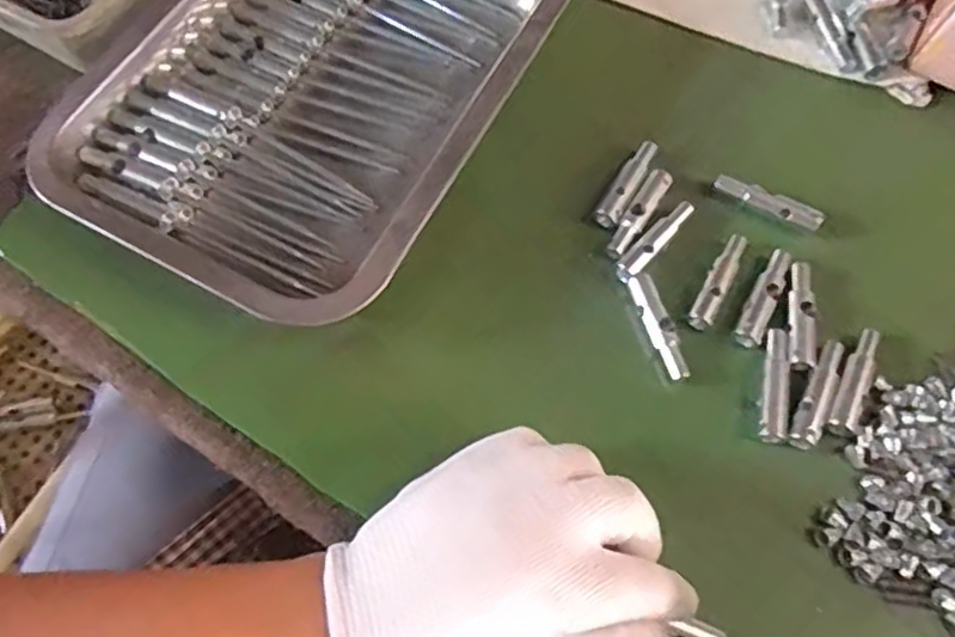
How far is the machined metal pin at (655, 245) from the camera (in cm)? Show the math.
Edges: (618, 277), (691, 203)
Actual span: about 4.9 cm
Span in the image = sqrt((691 - 618)^2 + (277 - 203)^2) = 104 px
Focal length: about 730 px
Distance = focal length * actual span / span in the image = 730 * 4.9 / 104 = 34.4 cm
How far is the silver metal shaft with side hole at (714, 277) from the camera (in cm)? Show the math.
Edges: (741, 235), (695, 329)
Actual span: about 4.9 cm
Span in the image = sqrt((741 - 695)^2 + (329 - 235)^2) = 105 px
Distance = focal length * actual span / span in the image = 730 * 4.9 / 105 = 34.1 cm
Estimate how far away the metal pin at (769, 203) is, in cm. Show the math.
Edges: (713, 182), (823, 224)
Actual span: about 5.7 cm
Span in the image = sqrt((823 - 713)^2 + (224 - 182)^2) = 118 px
Distance = focal length * actual span / span in the image = 730 * 5.7 / 118 = 35.3 cm
